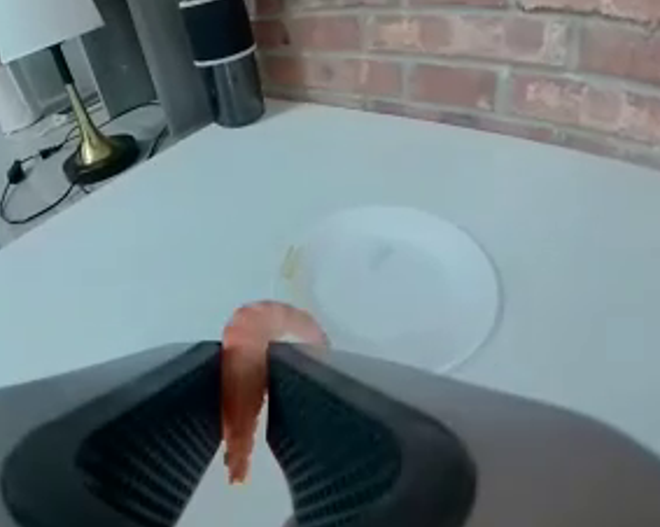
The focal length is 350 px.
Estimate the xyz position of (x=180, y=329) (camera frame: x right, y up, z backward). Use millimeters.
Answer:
(-103, -51, -241)

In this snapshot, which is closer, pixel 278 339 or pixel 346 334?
pixel 278 339

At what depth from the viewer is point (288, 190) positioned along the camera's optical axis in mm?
351

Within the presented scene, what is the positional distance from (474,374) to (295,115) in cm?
40.9

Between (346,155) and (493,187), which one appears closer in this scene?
(493,187)

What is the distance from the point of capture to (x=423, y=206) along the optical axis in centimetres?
31.9

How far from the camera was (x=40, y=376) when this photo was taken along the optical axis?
8.17 inches

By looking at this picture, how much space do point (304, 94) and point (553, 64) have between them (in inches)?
13.46

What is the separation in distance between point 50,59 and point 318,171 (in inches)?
42.52

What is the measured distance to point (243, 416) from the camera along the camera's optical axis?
118 millimetres

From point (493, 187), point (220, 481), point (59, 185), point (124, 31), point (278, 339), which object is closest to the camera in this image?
point (278, 339)

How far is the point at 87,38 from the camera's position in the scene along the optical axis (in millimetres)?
494

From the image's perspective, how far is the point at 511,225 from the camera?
0.29 meters

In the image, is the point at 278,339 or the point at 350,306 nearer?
the point at 278,339

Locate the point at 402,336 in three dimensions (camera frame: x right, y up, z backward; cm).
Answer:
(4.5, -4.6, -22.9)

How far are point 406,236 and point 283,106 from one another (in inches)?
13.50

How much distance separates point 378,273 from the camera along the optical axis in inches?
10.33

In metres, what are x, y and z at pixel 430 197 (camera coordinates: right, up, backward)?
(0.093, 0.058, -0.326)

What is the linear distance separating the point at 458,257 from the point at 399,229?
5.0cm

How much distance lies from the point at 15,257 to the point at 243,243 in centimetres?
26.5

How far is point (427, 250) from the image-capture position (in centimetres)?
27.3

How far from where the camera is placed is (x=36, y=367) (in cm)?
21.2

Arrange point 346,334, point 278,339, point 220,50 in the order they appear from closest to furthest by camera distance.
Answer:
point 278,339
point 346,334
point 220,50
